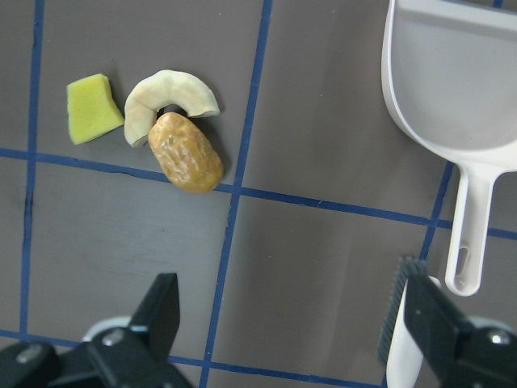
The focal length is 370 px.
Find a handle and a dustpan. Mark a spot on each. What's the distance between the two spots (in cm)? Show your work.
Handle: pixel (464, 270), depth ≈ 37.9 cm
Dustpan: pixel (449, 52), depth ≈ 40.4 cm
Offset across the image ≈ 23.1 cm
Depth offset = 40.4 − 37.9 = 2.5 cm
Total distance = √(offset across the image² + depth offset²) = √(23.1² + 2.5²) = 23.2 cm
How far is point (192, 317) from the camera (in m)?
0.464
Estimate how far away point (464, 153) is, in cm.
42.9
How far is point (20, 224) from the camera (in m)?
0.444
